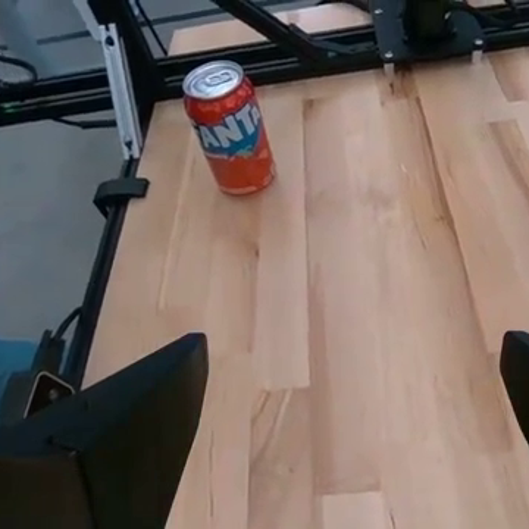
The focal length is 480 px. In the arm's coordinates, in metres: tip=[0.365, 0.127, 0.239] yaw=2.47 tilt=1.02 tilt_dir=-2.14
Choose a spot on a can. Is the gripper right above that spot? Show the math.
Can: pixel (222, 108)
Going straight down, the gripper lands: below the image
Offset right in the image ≈ -0.116 m
Offset up in the image ≈ 0.308 m
Image right, in the arm's axes = (cos(yaw), sin(yaw)) = (cos(2.47), sin(2.47)) = (-0.783, 0.622)
Image up, in the arm's axes = (-sin(yaw), cos(yaw)) = (-0.622, -0.783)
Move = offset right × image right + offset up × image up = -0.116 × (-0.783, 0.622) + 0.308 × (-0.622, -0.783) = (-0.101, -0.313) m
Goal = tip + move = (0.365, 0.127) + (-0.101, -0.313) = (0.264, -0.186) m
Distance to move = √((-0.101)² + (-0.313)²) = 0.329 m
Lined up (within 0.02 m)? 0.329 ≥ 0.02, so no
